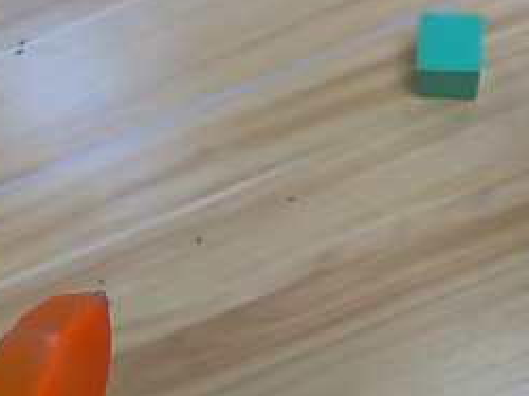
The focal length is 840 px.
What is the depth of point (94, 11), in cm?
60.6
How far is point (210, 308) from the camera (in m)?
0.540
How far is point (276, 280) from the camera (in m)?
0.539
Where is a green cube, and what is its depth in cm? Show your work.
Pixel: (447, 34)
Edge pixels: (451, 13), (451, 98)
Span in the image = 98 − 13 = 85 px
Real span ≈ 5.3 cm
Distance = focal length × real span / span in the image = 840 × 5.3 / 85 = 52.4 cm
